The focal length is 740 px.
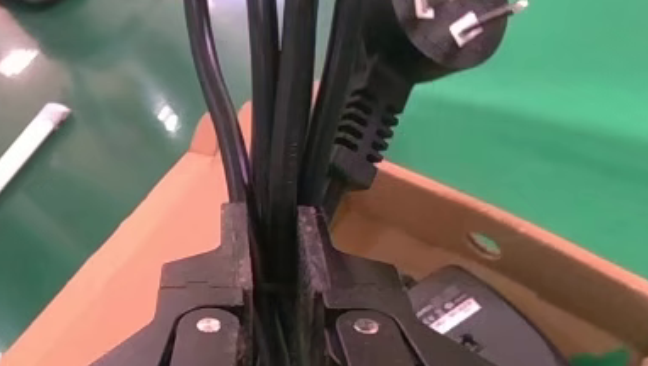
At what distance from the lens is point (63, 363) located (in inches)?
19.02

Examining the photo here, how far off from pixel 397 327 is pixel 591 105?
1.078 feet

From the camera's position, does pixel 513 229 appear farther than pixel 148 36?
No

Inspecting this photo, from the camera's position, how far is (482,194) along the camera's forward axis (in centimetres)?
40.8

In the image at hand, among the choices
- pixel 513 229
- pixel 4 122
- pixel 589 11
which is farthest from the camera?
pixel 4 122

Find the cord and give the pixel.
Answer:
(273, 29)

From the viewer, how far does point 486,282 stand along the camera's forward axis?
14.67 inches

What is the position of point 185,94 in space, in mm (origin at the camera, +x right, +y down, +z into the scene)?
(-313, -199, 1647)

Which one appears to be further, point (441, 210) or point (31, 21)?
point (31, 21)

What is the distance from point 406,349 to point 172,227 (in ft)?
1.34

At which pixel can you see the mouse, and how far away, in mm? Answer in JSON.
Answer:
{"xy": [502, 338], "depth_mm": 316}

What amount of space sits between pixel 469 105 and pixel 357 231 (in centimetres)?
10.2

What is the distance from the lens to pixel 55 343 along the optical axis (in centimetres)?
50.2

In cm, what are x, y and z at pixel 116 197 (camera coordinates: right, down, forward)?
(-44.1, 3.0, 152.2)

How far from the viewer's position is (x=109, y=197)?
1.53 m

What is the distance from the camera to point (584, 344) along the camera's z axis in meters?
0.34

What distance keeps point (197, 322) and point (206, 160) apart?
1.439ft

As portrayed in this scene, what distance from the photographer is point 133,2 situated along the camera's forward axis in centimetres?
190.8

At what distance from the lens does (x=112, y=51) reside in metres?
1.81
